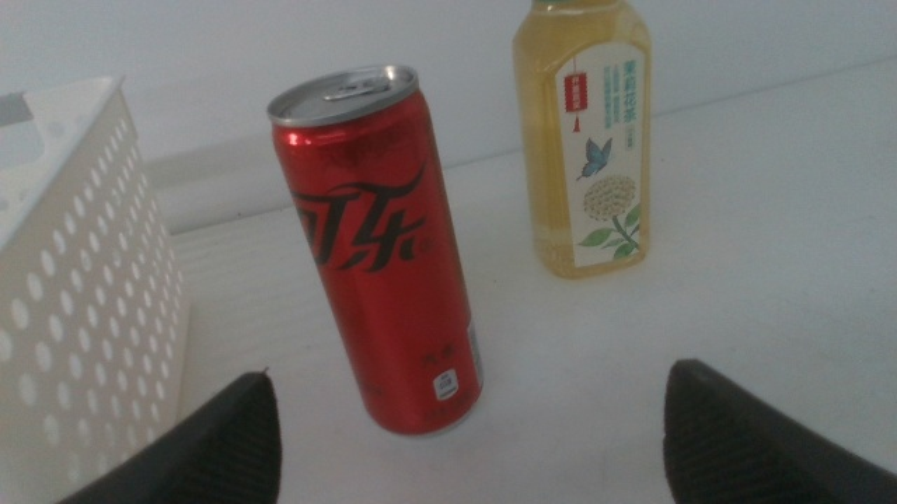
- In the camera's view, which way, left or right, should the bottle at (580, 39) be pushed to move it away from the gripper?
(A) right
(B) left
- (A) right
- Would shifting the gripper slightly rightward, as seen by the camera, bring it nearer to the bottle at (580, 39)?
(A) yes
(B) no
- (A) yes
